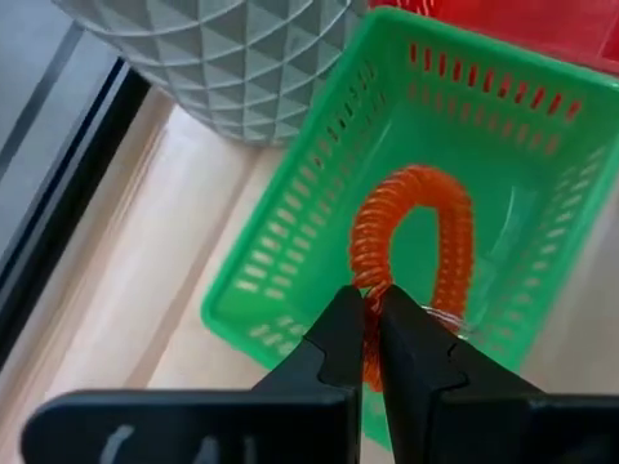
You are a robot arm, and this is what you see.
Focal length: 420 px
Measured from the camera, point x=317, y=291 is 0.22 m away.
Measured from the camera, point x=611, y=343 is 0.17 m away.
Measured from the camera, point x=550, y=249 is 0.15 m away.
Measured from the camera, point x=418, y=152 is 0.21 m away.
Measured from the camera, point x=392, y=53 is 0.19 m away.
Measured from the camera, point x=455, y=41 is 0.17 m away.
